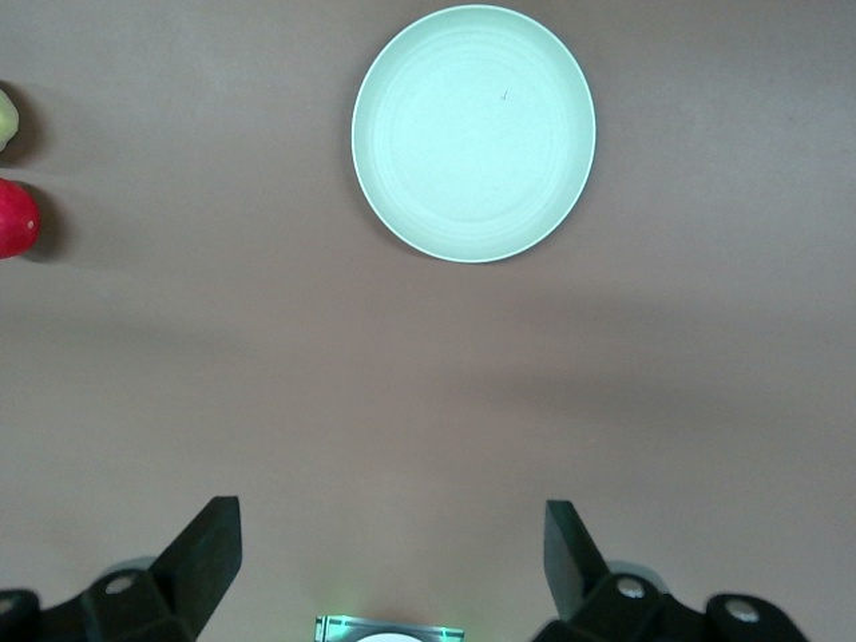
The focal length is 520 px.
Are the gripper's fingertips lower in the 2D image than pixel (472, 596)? no
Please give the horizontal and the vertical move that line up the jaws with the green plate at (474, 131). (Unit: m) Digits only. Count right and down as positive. 0.055, -0.203
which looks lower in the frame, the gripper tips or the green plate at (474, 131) the gripper tips
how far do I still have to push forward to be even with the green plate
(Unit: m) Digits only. 0.354
